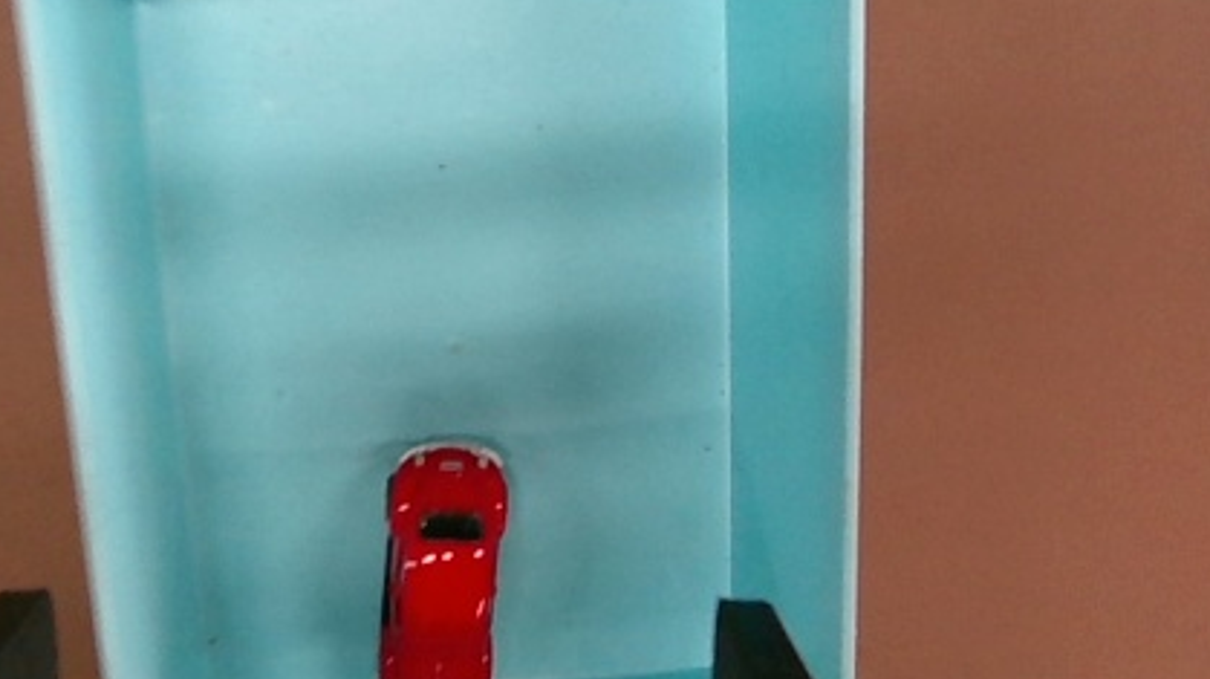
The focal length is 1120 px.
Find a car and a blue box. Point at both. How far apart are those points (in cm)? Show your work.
Car: pixel (446, 498), depth ≈ 41.9 cm
Blue box: pixel (492, 171), depth ≈ 42.6 cm
Gap across the image ≈ 12.4 cm
Depth gap = 42.6 − 41.9 = 0.7 cm
Straight-line distance = √(gap across the image² + depth gap²) = √(12.4² + 0.7²) = 12.4 cm
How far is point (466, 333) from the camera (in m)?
0.436
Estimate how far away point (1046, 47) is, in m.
0.438
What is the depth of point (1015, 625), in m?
0.481
